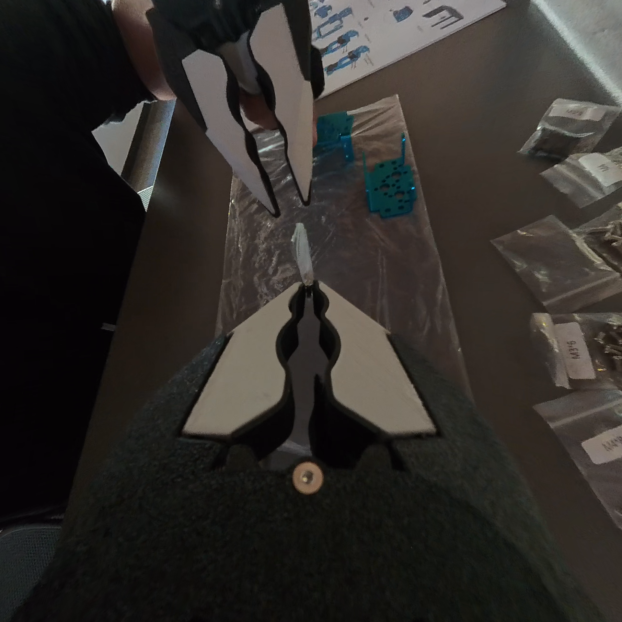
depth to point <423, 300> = 0.176 metres
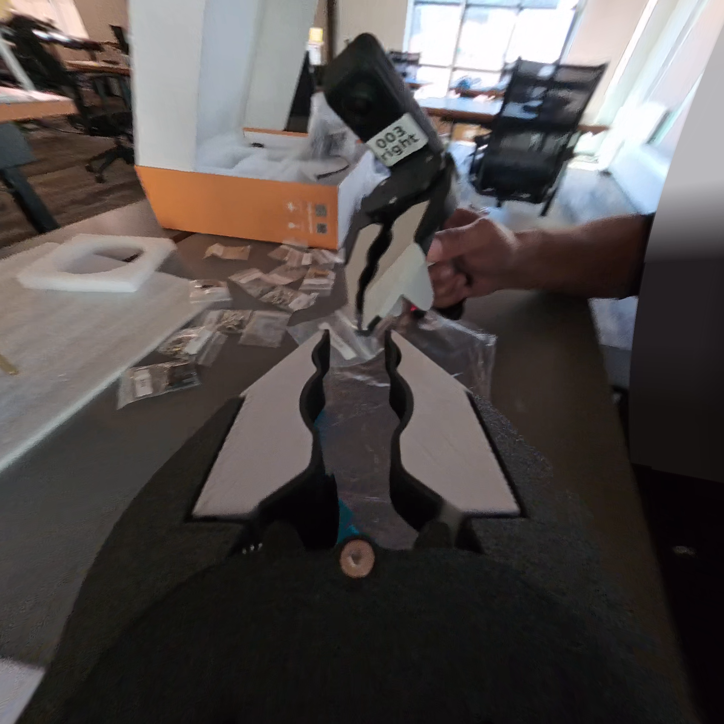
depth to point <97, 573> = 0.054 metres
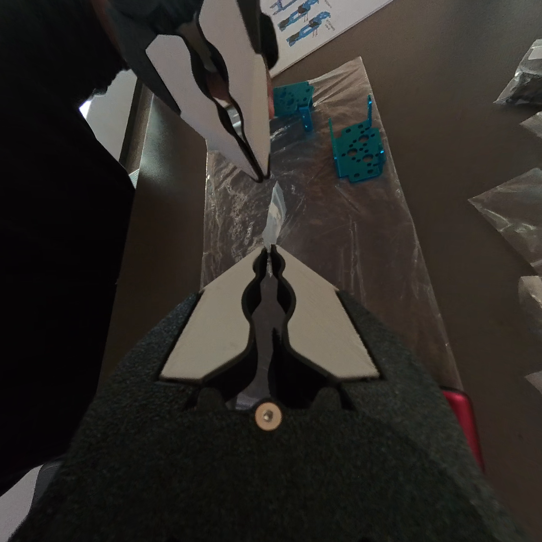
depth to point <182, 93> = 0.142 metres
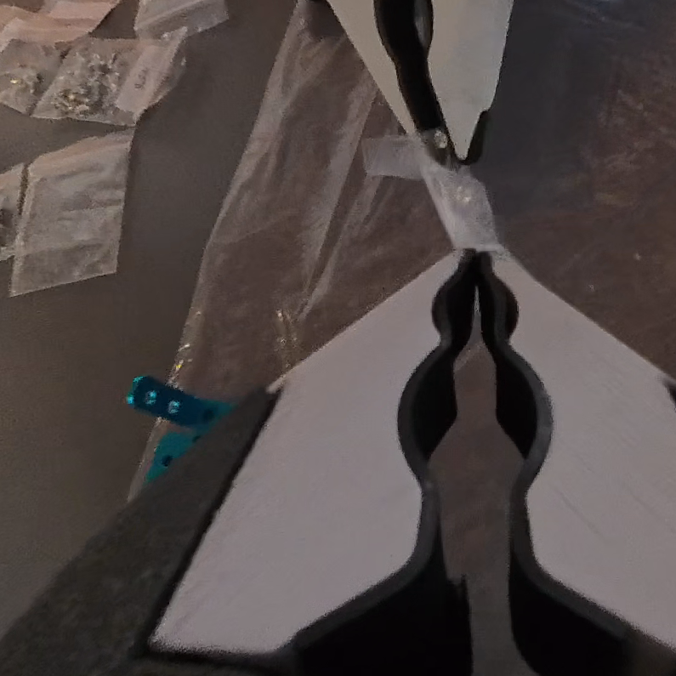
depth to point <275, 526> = 0.079 metres
